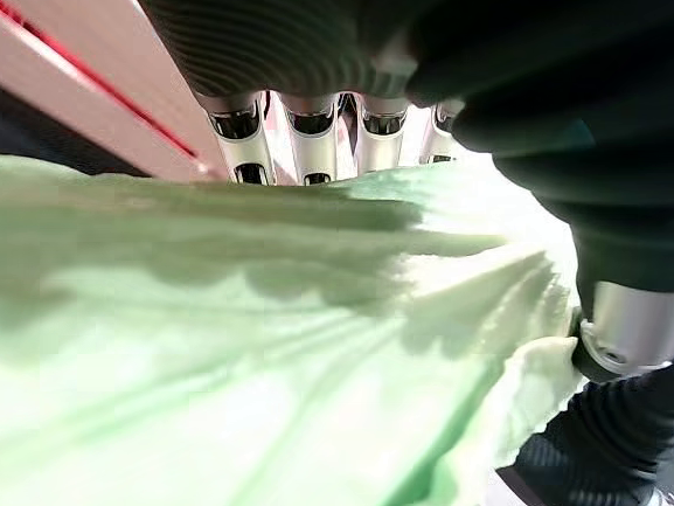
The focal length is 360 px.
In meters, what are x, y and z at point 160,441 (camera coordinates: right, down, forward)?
(-0.039, 0.042, 0.079)

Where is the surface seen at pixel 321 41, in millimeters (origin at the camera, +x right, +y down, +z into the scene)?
(-3, -36, 66)

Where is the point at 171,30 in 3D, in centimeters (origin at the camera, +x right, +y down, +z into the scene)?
(-3.2, -4.3, 7.5)

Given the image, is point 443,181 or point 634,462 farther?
point 634,462

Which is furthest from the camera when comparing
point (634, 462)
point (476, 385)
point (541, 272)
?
point (634, 462)

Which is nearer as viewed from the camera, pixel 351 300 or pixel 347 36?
pixel 347 36

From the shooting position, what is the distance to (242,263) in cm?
10.4

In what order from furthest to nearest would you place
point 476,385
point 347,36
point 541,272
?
point 541,272, point 476,385, point 347,36

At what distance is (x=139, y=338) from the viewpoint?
0.295 ft

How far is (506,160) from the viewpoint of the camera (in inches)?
2.47

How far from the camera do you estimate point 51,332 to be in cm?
8.8

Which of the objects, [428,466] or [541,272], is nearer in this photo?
[428,466]

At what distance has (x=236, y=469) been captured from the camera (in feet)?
0.258

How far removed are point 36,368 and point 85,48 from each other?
0.279 meters

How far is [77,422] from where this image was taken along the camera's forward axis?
79mm

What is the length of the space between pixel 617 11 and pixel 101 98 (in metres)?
0.371

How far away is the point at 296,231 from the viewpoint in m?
0.109

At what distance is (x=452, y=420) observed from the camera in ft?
0.294

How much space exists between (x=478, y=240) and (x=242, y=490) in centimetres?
10.0

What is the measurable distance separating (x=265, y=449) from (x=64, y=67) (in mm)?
329

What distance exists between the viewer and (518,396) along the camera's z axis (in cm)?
9.5

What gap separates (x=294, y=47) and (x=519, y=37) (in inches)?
1.53

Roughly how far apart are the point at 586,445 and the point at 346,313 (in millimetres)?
152
